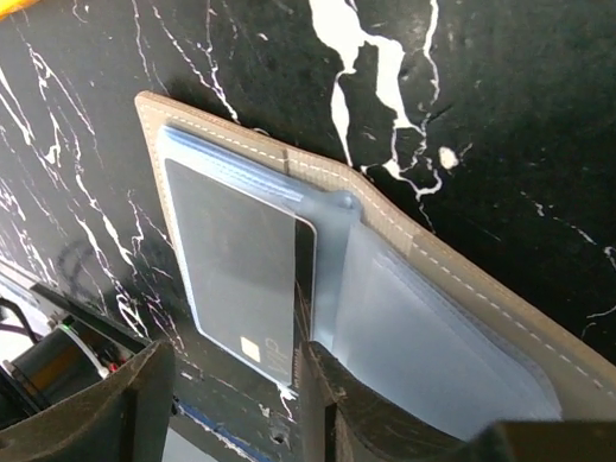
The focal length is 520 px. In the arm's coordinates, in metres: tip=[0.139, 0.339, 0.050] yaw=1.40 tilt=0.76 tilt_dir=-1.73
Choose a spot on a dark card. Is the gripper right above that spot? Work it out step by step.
Dark card: at (242, 261)
Spot straight below the gripper: (282, 307)
Gap right in the picture ~ -0.016 m
Gap up in the picture ~ 0.009 m
Picture right, in the arm's axes = (cos(yaw), sin(yaw)) = (cos(1.40), sin(1.40)) = (0.170, 0.985)
Picture up, in the arm's axes = (-sin(yaw), cos(yaw)) = (-0.985, 0.170)
Move = gap right * picture right + gap up * picture up = -0.016 * (0.170, 0.985) + 0.009 * (-0.985, 0.170) = (-0.012, -0.014) m
New position = tip + move = (0.139, 0.339) + (-0.012, -0.014) = (0.127, 0.325) m
Distance to move = sqrt((-0.012)**2 + (-0.014)**2) = 0.018 m
Lined up (within 0.02 m)? 0.018 < 0.02, so yes
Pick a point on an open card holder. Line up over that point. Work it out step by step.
Open card holder: at (456, 322)
Spot straight below the gripper: (282, 307)
Gap right in the picture ~ 0.049 m
Gap up in the picture ~ 0.045 m (measured in the arm's xy plane; from this camera angle, the point appears below the landing spot)
Picture right, in the arm's axes = (cos(yaw), sin(yaw)) = (cos(1.40), sin(1.40)) = (0.170, 0.985)
Picture up, in the arm's axes = (-sin(yaw), cos(yaw)) = (-0.985, 0.170)
Move = gap right * picture right + gap up * picture up = 0.049 * (0.170, 0.985) + 0.045 * (-0.985, 0.170) = (-0.036, 0.056) m
New position = tip + move = (0.139, 0.339) + (-0.036, 0.056) = (0.103, 0.395) m
Distance to move = sqrt((-0.036)**2 + 0.056**2) = 0.067 m
Already lined up (within 0.02 m)? 0.067 >= 0.02, so no
